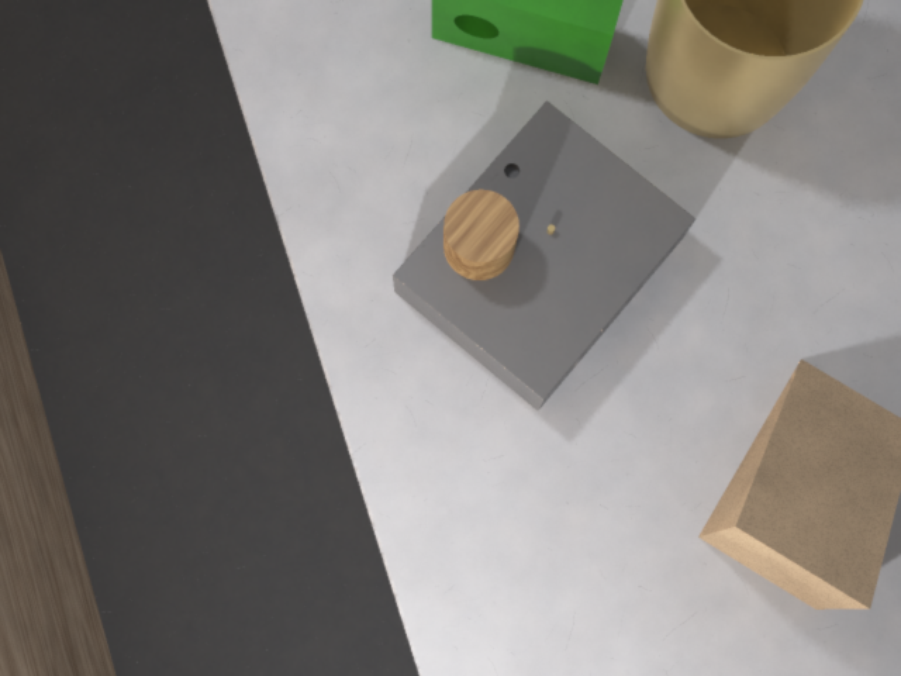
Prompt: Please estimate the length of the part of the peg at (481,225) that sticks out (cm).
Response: 4

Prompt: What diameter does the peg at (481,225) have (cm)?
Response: 4

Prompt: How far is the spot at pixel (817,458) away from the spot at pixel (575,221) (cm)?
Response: 20

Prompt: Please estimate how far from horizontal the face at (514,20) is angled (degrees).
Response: 90

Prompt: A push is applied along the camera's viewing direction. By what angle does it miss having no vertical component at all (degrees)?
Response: 78

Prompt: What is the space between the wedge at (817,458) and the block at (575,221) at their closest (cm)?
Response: 11

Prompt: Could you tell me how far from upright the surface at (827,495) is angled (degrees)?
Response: 52

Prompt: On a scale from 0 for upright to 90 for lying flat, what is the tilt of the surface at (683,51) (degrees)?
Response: 1

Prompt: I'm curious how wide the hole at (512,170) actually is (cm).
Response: 1

